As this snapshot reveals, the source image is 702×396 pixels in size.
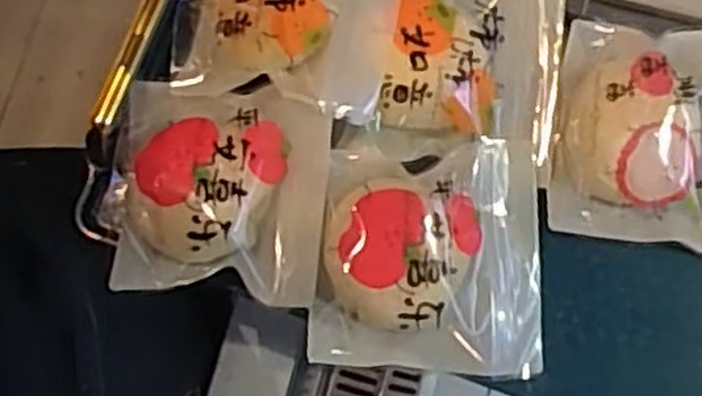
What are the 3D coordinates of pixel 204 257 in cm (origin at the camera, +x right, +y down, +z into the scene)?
(-7.8, 3.2, 45.9)

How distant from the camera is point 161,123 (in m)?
0.47

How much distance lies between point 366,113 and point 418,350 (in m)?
0.13

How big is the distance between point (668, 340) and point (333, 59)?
237mm

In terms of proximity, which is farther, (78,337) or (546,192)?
(546,192)

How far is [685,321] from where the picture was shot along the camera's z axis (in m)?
0.46

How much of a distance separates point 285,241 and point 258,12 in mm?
123

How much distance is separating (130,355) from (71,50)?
42.10 inches

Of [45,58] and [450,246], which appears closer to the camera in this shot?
[450,246]

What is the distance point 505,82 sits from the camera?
0.48m

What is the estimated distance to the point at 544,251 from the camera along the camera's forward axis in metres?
0.48

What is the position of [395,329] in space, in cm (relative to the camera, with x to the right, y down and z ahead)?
(2.4, 7.1, 46.0)

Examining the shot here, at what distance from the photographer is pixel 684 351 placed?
46.2 centimetres

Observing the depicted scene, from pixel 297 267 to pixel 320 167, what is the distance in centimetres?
5.4

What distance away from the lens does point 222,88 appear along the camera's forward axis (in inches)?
18.71

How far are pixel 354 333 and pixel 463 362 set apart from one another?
6.0cm

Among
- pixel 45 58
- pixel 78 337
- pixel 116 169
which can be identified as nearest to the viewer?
pixel 78 337

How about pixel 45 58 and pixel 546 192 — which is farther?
pixel 45 58

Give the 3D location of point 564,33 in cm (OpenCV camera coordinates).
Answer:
(12.0, -9.2, 47.6)

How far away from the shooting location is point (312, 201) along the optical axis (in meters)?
0.46

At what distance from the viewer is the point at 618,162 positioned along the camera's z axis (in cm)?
45.0

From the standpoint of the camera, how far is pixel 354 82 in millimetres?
459

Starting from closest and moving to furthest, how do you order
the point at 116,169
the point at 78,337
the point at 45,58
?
1. the point at 78,337
2. the point at 116,169
3. the point at 45,58
